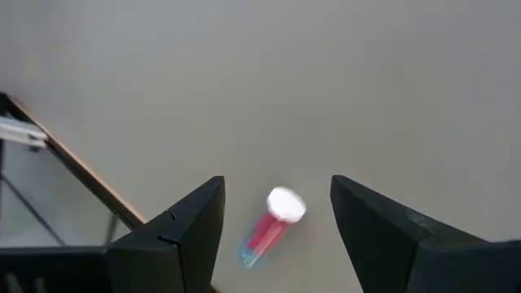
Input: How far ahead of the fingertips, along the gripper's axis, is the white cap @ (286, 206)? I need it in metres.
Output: 0.054 m forward.
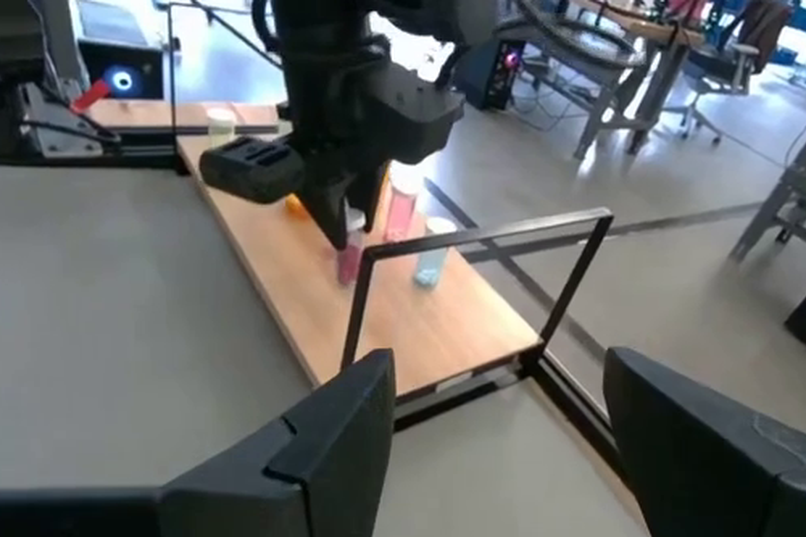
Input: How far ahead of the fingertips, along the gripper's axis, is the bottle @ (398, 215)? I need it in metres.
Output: 0.391 m forward.
